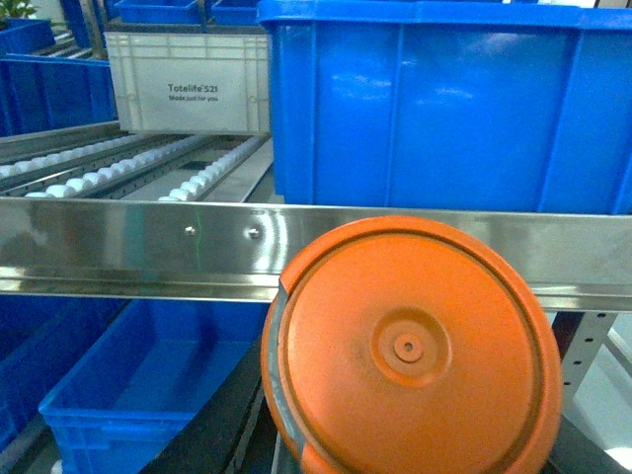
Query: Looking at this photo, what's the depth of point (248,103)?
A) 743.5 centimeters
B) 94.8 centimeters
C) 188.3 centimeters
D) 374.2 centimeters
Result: B
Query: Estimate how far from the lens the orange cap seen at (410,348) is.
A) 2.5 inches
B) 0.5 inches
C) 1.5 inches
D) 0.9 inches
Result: A
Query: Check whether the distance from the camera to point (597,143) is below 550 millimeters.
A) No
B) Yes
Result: B
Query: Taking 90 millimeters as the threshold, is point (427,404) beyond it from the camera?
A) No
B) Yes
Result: A
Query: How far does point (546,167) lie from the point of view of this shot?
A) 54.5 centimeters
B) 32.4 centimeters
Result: B
